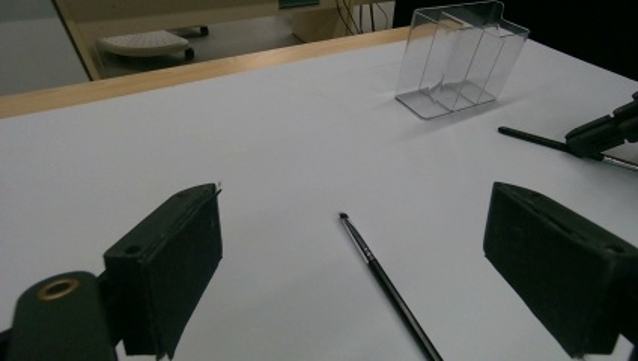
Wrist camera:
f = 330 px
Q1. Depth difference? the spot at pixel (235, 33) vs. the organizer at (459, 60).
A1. roughly 67.2 in

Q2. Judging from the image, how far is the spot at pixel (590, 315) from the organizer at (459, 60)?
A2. roughly 12.4 in

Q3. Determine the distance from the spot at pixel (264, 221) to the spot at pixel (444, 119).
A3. roughly 9.6 in

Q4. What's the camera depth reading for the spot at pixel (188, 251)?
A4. roughly 3.0 in

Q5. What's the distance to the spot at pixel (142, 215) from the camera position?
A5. roughly 9.7 in

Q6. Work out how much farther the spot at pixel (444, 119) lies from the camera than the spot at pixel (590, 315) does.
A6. roughly 12.1 in

